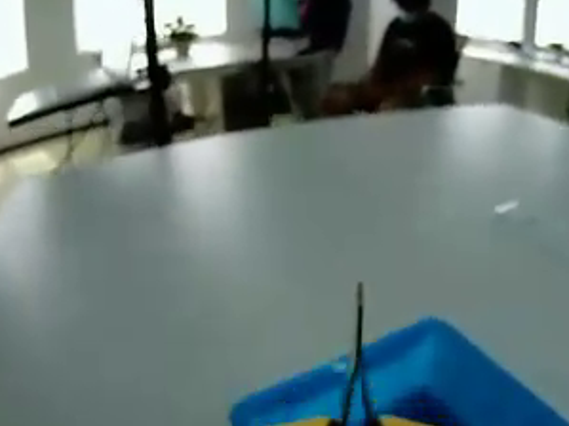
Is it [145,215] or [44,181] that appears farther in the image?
[44,181]

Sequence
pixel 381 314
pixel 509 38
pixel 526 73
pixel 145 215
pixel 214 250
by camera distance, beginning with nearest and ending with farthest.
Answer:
pixel 381 314
pixel 214 250
pixel 145 215
pixel 526 73
pixel 509 38

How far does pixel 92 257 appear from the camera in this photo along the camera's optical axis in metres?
0.383

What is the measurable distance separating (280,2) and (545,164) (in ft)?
4.783

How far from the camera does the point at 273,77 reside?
2.267 meters

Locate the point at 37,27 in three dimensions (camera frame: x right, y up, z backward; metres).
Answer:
(-2.644, 1.870, -3.281)

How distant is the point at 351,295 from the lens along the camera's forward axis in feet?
1.031

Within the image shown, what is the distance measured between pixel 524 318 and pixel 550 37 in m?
6.412

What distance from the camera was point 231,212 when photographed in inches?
17.97

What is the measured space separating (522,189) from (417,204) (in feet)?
0.557

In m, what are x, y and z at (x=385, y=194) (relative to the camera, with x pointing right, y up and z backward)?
(0.122, 0.022, -0.478)

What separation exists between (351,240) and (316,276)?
0.219 ft

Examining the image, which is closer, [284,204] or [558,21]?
[284,204]

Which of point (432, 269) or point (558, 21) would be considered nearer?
point (432, 269)

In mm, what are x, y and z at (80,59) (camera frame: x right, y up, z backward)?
(-2181, 1563, -3619)

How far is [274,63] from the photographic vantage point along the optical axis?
206.4cm

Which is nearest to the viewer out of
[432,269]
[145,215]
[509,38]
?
[432,269]

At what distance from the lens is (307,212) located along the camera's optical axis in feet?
1.469

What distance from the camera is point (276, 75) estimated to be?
2.267m

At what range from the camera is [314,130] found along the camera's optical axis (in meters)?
0.727

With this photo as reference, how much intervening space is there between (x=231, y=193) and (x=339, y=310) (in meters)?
0.249

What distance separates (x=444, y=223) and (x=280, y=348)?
23.9 cm

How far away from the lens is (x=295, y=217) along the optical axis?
17.12 inches
